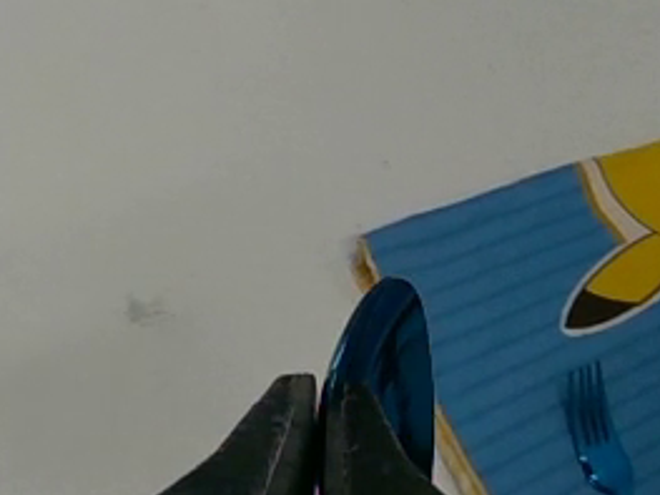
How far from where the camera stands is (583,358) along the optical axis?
0.444 meters

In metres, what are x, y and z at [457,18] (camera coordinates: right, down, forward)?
(0.069, -0.122, 0.528)

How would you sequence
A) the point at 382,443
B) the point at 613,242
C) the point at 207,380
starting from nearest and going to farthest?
the point at 382,443 → the point at 207,380 → the point at 613,242

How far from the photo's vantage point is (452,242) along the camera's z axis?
17.76 inches

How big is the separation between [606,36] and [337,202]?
216 mm

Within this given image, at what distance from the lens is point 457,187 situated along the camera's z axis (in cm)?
47.3

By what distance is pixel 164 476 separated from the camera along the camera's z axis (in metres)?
0.364

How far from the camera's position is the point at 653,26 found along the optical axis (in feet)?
1.893

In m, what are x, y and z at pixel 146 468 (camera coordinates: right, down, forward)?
(-0.068, 0.082, 0.363)

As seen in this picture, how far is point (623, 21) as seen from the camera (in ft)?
1.874

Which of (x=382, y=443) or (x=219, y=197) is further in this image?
(x=219, y=197)

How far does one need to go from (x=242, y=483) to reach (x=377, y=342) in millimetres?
55

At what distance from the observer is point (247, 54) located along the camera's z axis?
0.472 m

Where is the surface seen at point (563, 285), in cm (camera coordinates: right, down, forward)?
(11.1, 1.8, 46.1)

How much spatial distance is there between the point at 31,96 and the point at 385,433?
345mm

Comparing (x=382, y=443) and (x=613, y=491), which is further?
(x=613, y=491)

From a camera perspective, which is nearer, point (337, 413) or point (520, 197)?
point (337, 413)

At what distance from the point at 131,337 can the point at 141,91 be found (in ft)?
0.392

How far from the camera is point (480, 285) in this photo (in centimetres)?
44.5

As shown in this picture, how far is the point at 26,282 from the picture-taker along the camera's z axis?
38.3cm

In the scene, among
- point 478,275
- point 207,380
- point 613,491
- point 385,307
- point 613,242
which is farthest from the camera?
point 613,242

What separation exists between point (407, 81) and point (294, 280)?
13.3 centimetres

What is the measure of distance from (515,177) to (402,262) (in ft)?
0.296
